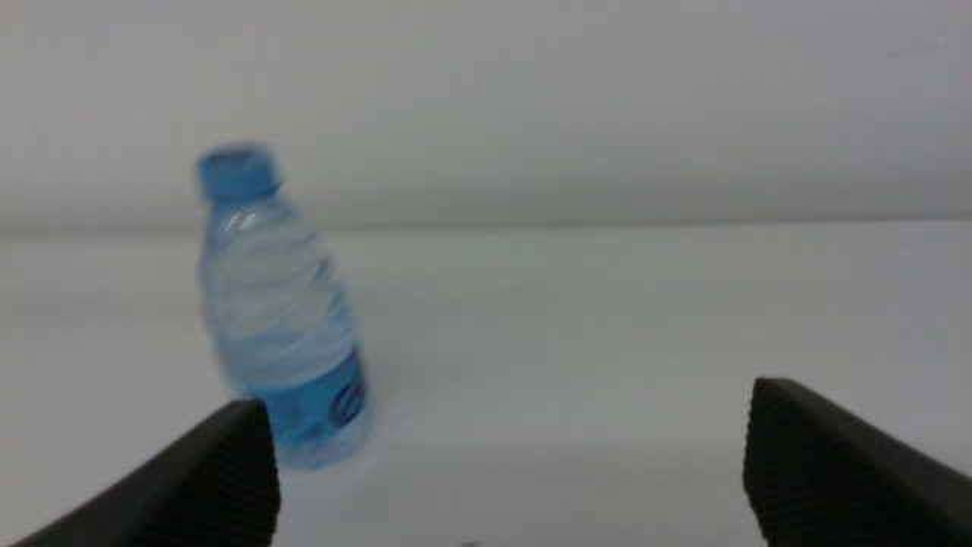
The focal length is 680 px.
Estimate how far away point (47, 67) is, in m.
0.574
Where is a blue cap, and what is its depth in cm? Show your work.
Location: (234, 167)
Opposite edges: (199, 178), (274, 165)
Size in the image = √((274 − 199)² + (178 − 165)²) = 76 px
Actual size ≈ 3.2 cm
Depth = focal length × actual size ÷ size in the image = 680 × 3.2 ÷ 76 = 28.6 cm
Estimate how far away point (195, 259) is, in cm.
56.3
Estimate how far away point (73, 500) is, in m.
0.341
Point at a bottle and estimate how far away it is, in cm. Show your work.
Location: (312, 409)
Opposite edges: (218, 147), (329, 461)
Size in the image = √((329 − 218)² + (461 − 147)²) = 333 px
Actual size ≈ 16.1 cm
Depth = focal length × actual size ÷ size in the image = 680 × 16.1 ÷ 333 = 32.9 cm
